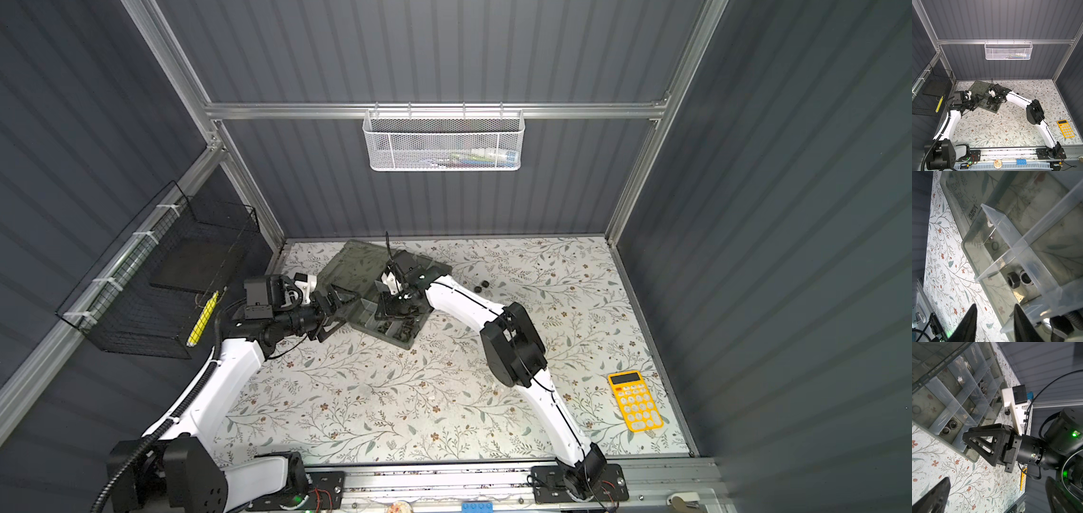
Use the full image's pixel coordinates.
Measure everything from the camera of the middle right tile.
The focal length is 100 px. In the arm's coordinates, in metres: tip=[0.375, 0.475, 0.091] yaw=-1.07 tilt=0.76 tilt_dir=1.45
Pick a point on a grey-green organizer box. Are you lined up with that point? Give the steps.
Grey-green organizer box: at (967, 254)
Spot straight below the gripper: (1022, 285)
Offset right in the picture ~ -0.074 m
Offset up in the picture ~ 0.048 m
Picture right, in the arm's axes = (cos(yaw), sin(yaw)) = (cos(-1.07), sin(-1.07)) = (0.480, -0.877)
Picture up, in the arm's axes = (-sin(yaw), cos(yaw)) = (0.877, 0.480)
Move = offset right * picture right + offset up * picture up = -0.074 * (0.480, -0.877) + 0.048 * (0.877, 0.480) = (0.007, 0.088) m
Target = tip + move = (0.375, 0.475) + (0.007, 0.088) = (0.382, 0.563) m
Distance to move = sqrt(0.007**2 + 0.088**2) = 0.088 m
Lined up (within 0.02 m)? 0.088 >= 0.02, so no
